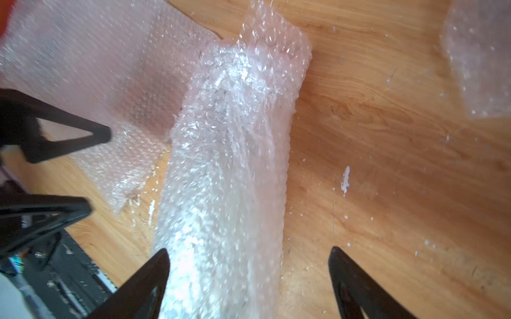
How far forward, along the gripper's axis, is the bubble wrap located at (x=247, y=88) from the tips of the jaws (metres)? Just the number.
0.095

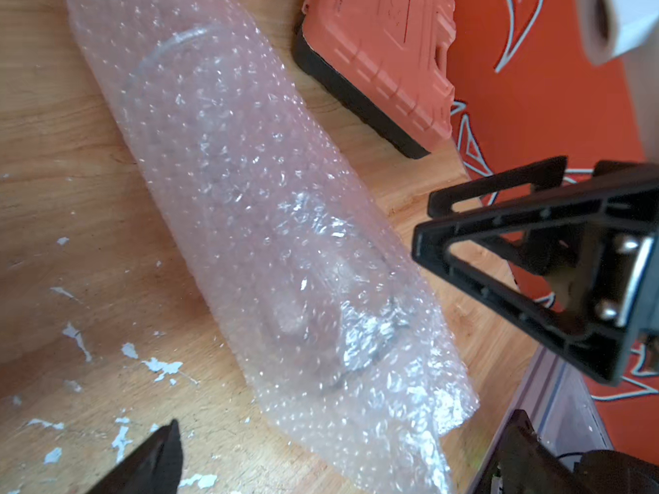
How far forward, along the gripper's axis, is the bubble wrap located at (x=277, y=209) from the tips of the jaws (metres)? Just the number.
0.101

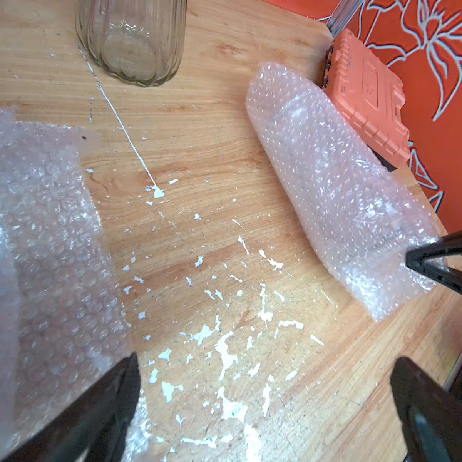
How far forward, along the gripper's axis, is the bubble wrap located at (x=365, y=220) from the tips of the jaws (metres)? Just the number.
0.175

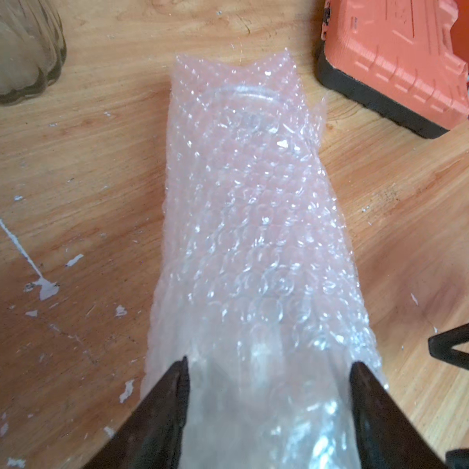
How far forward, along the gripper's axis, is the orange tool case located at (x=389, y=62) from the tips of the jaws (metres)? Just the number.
0.246

